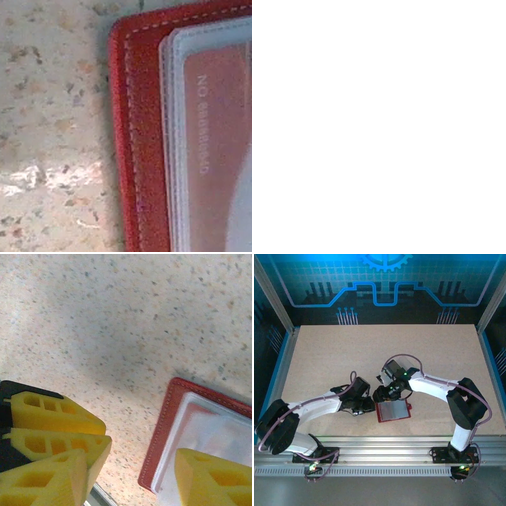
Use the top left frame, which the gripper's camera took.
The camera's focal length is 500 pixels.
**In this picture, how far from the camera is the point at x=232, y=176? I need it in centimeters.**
13.8 centimeters

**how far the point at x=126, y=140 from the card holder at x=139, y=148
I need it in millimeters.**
4 millimeters

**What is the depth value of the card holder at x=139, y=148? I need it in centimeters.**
12.4 centimeters

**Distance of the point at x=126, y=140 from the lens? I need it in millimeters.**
122 millimeters

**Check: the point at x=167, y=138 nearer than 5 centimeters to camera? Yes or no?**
no

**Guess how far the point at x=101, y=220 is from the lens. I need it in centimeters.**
13.4 centimeters

